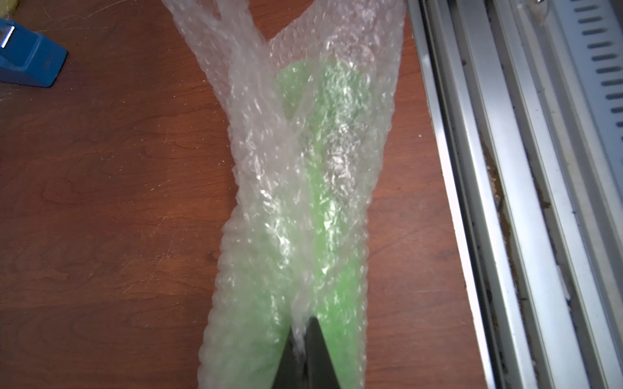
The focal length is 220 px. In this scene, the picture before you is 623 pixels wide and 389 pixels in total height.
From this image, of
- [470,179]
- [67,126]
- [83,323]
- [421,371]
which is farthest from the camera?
[67,126]

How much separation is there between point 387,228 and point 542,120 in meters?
0.15

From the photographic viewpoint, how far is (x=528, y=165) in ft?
0.56

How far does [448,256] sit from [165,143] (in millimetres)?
271

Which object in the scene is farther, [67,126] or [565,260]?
[67,126]

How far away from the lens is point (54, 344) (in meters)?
0.20

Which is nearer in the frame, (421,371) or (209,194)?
(421,371)

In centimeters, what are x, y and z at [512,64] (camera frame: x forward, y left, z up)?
(18.5, -17.4, 10.8)

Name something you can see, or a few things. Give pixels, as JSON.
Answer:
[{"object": "neon green plastic stemmed goblet", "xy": [326, 202]}]

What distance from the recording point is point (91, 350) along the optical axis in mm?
191

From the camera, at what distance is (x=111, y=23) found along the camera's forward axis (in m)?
0.26

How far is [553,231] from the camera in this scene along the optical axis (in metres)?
0.16

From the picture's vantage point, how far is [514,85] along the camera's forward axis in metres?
0.18

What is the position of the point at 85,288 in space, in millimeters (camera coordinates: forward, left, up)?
(203, 207, -78)

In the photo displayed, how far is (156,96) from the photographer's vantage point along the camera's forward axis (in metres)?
0.23

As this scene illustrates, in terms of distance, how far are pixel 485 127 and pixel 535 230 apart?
82mm

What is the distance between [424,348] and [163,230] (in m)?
0.23

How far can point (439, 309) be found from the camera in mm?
160
